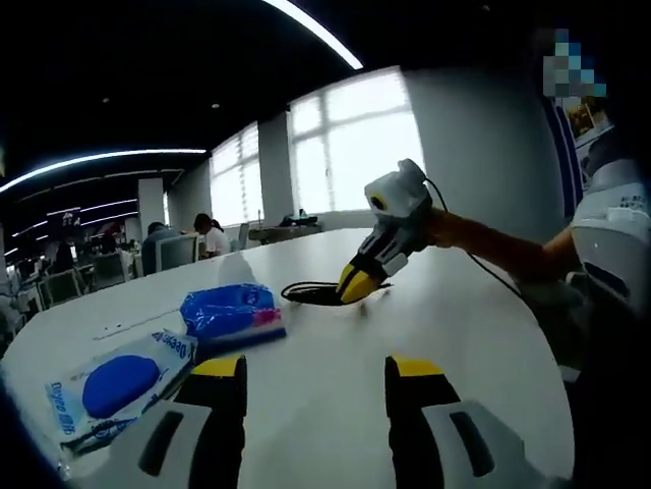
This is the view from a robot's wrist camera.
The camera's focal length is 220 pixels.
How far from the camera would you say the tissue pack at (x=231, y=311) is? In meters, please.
The range from the camera to the tissue pack at (x=231, y=311) is 0.24m.
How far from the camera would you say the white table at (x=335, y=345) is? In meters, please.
The range from the camera to the white table at (x=335, y=345) is 0.25m.
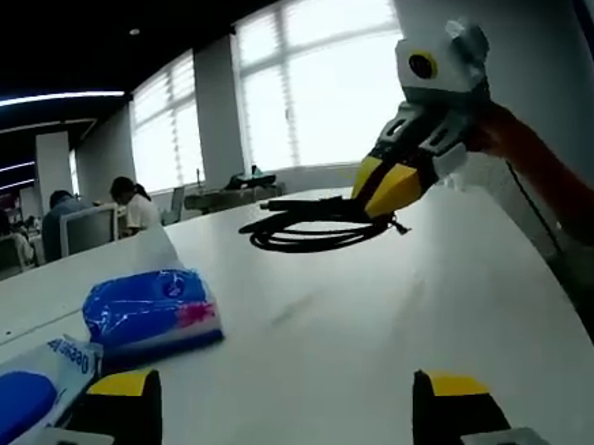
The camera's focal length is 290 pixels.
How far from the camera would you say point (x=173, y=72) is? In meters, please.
The range from the camera to point (x=173, y=72) is 3.48m.
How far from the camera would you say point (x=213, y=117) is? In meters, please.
The range from the camera to point (x=213, y=117) is 3.12m.
